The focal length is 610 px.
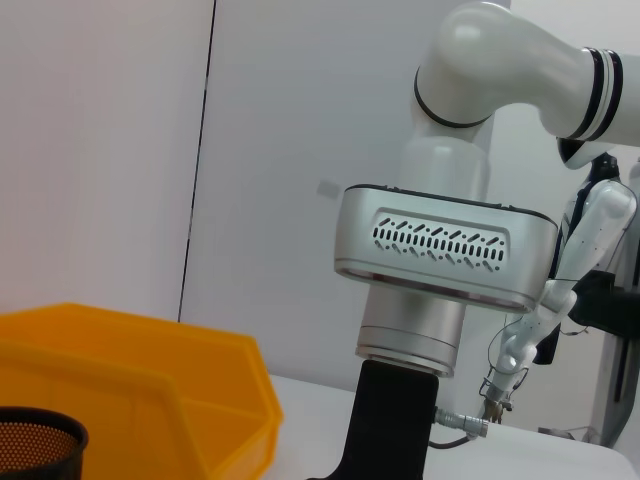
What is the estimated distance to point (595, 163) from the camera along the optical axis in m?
1.94

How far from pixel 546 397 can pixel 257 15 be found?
201.5cm

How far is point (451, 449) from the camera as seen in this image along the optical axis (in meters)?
0.62

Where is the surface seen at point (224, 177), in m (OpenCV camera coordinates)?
(-0.125, -0.092, 0.856)

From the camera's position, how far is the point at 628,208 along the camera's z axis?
1.65m

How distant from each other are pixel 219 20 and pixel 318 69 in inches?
6.35

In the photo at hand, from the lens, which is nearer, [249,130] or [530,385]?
[249,130]

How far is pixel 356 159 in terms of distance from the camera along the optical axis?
0.81m

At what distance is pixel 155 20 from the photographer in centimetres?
72.7

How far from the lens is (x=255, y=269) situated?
2.774 feet

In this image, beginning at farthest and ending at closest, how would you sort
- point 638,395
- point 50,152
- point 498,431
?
point 638,395 > point 498,431 > point 50,152

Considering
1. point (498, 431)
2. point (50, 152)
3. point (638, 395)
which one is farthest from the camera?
point (638, 395)

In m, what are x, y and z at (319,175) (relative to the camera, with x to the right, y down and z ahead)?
(0.008, -0.091, 0.819)

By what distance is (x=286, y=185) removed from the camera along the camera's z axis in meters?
0.83

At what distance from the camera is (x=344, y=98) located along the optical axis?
31.79 inches

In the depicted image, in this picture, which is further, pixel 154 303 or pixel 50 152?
pixel 154 303

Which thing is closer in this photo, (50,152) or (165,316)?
(50,152)

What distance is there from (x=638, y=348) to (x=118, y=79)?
62.27 inches

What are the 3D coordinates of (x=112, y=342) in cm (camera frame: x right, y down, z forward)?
(-16.7, 8.3, 50.9)

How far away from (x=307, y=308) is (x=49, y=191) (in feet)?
1.20

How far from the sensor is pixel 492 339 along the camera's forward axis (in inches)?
81.38

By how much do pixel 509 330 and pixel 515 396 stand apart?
673 millimetres

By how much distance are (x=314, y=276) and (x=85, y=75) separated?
14.74 inches
